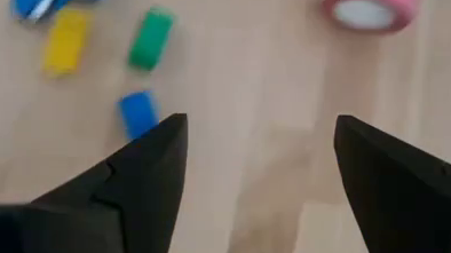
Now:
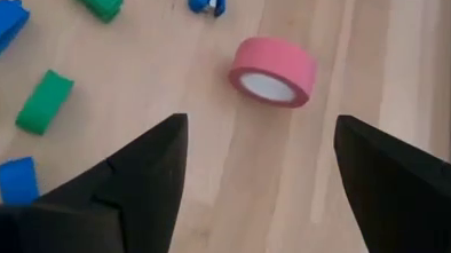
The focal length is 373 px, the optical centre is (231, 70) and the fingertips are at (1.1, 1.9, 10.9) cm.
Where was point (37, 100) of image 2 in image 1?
[143, 38]
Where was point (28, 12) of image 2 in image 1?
out of view
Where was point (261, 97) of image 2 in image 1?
[356, 26]
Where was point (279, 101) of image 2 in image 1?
[376, 28]
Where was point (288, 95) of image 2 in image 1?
[386, 20]
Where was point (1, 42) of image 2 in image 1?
out of view
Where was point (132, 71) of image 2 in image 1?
[226, 5]
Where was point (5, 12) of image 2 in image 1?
out of view
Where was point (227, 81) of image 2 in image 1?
[320, 11]
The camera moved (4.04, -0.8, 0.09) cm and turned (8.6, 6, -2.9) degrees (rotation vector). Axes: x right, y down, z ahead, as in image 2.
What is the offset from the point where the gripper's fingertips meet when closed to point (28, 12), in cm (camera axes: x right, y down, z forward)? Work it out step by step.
Match in image 1: out of view, so can't triangulate
Depth by eye ≈ 23.0 cm
Right of the camera ≈ -12.7 cm
Down from the camera ≈ -3.7 cm
From the fingertips = (right, down, depth) - fingertips = (-12.7, -3.7, 23.0) - (1.1, 1.9, 10.9) = (-13.8, -5.6, 12.1) cm
Between the fingers? no
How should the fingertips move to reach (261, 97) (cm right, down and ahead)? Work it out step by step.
Match in image 1: (356, 26)
Lens distortion: small
With the camera's turn undone = (356, 26) rotated by (-8.6, -6, 2.9) degrees = (314, 88)
Shift in x = 314 - 261 = 53 px
Pixels from centre = 314 - 231 = 83 px
Depth = (focal length * move right - pixels from centre * move ahead) / shift = (373 * 4.04 - 83 * 0.09) / 53 = (1506.92 - 7.47) / 53 = 1499.45 / 53 = 28.3 cm
Right of the camera = (x - centre x) * depth / focal length = (261 - 231) * 28.3 / 373 = 2.3 cm
Down from the camera = (y - centre y) * depth / focal length = (97 - 70) * 28.3 / 373 = 2.0 cm
From the fingertips = (right, down, depth) - fingertips = (2.3, 2.0, 28.3) - (1.1, 1.9, 10.9) = (1.2, 0.1, 17.4) cm
Between the fingers? no
